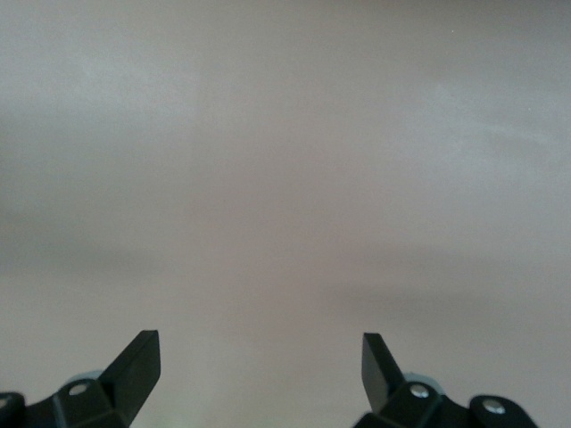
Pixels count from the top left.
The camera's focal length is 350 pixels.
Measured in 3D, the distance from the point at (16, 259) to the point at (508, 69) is 824 mm.
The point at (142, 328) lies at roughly 574 mm from the camera.
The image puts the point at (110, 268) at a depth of 556 mm.
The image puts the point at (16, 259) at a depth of 551 mm.
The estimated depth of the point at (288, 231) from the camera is 551 mm.
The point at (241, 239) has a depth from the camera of 552 mm.
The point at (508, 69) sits 516 mm from the camera.
